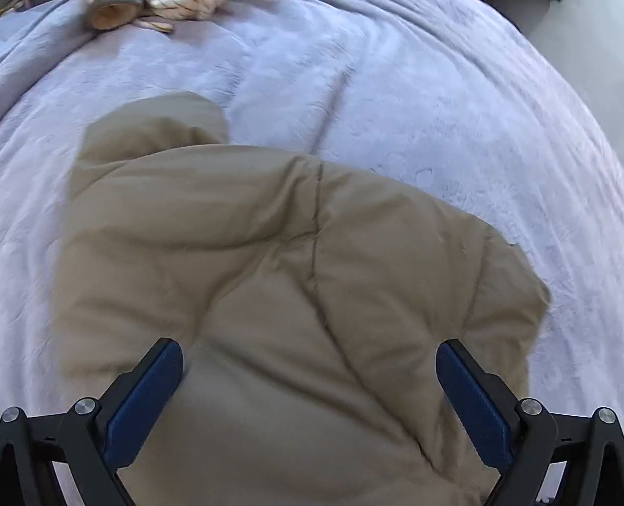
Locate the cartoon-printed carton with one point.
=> I'd need a view that shows the cartoon-printed carton, and this one doesn't.
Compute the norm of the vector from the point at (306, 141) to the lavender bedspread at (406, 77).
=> Estimated: 208 mm.
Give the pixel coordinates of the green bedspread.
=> I can't spot any green bedspread.
